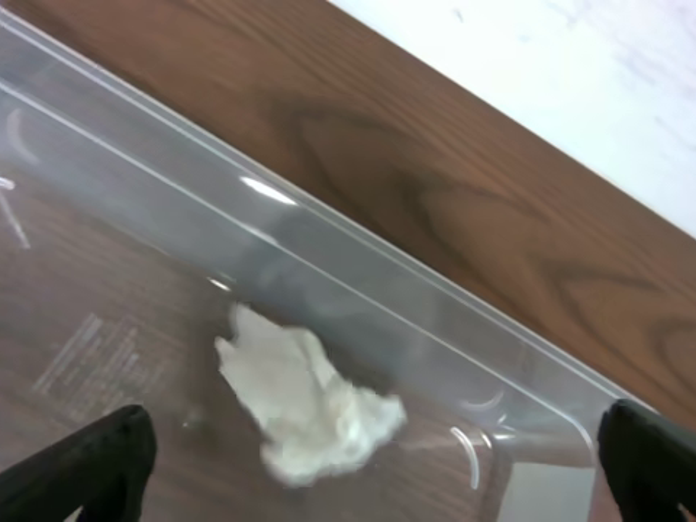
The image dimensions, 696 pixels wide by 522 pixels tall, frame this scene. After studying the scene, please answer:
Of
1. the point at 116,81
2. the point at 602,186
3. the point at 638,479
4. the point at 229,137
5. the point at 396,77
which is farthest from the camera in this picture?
the point at 602,186

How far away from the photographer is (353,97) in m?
0.30

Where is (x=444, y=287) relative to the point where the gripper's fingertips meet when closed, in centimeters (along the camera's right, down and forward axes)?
(2.8, -2.5, 6.5)

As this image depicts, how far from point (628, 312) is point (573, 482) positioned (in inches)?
6.84

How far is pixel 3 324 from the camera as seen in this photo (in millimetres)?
196

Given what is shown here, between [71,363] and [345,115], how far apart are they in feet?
0.65

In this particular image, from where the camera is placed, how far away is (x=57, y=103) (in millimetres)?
166

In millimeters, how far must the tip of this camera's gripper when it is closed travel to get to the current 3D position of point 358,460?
143

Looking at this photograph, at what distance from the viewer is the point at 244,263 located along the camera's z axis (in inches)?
7.97

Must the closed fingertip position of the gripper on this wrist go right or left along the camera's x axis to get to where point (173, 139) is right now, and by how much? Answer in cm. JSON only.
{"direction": "left", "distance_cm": 6.1}

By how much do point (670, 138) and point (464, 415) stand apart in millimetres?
235

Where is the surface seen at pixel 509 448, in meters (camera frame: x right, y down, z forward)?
(0.085, 0.098, 0.241)

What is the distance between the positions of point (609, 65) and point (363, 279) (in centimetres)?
22.9

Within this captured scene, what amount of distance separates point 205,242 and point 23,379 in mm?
87

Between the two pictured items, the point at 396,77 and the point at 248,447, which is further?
the point at 396,77

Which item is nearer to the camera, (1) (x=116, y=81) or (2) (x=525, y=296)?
(1) (x=116, y=81)

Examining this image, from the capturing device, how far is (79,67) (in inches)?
5.53

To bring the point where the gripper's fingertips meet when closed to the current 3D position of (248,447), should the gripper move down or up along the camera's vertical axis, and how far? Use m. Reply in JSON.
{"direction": "down", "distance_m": 0.048}

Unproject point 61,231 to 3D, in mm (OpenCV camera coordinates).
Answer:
(-125, -13, 214)

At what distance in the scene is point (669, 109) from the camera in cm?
28.6

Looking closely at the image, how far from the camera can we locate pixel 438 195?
298mm

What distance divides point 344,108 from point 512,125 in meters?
0.13

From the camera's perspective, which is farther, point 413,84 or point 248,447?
point 413,84

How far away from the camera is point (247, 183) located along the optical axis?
0.516ft

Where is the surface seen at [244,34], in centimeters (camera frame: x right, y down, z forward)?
(-6.3, -13.8, 29.0)

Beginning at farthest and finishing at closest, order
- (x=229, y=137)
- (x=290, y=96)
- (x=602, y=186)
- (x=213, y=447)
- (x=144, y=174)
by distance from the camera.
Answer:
(x=602, y=186) → (x=290, y=96) → (x=229, y=137) → (x=213, y=447) → (x=144, y=174)

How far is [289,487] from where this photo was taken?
210 mm
